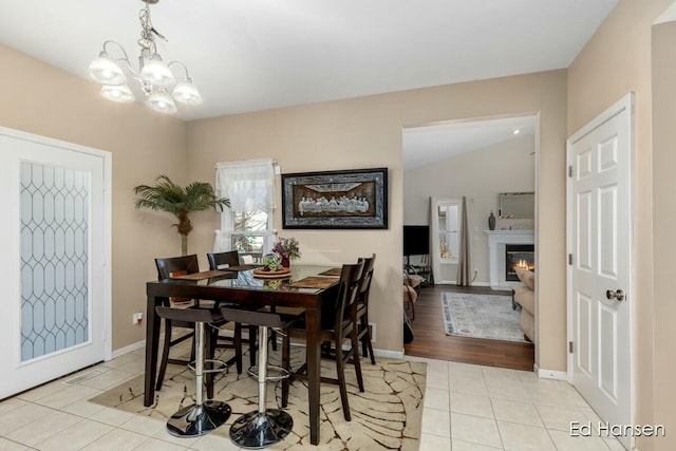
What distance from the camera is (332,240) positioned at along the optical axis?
343 cm

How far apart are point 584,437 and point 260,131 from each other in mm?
3955

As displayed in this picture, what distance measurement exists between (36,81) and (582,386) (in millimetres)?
5057

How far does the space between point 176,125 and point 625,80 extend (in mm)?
4368

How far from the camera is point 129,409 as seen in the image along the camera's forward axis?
2.26m

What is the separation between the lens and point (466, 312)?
4.92 metres

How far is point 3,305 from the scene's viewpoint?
238 centimetres

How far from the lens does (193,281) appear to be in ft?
7.53

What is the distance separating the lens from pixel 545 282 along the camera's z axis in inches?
107

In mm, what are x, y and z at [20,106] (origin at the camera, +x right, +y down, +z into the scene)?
(-2546, -957, 2480)

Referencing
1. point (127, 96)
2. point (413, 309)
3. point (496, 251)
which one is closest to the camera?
point (127, 96)

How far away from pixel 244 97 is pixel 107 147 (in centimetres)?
147

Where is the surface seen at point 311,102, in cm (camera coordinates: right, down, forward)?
(-30, -139, 350)

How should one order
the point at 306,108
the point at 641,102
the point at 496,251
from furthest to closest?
the point at 496,251 > the point at 306,108 > the point at 641,102

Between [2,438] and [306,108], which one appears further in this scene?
[306,108]

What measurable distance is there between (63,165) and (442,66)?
3.46 metres

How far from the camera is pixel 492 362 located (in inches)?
121

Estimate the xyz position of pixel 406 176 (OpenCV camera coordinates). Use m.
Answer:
(1.70, -1.21, 7.72)

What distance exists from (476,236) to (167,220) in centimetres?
628

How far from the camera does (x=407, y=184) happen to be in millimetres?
7684

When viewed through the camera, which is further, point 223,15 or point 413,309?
point 413,309

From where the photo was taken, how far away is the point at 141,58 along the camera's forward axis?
174 centimetres

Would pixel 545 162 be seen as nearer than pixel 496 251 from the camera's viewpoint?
Yes
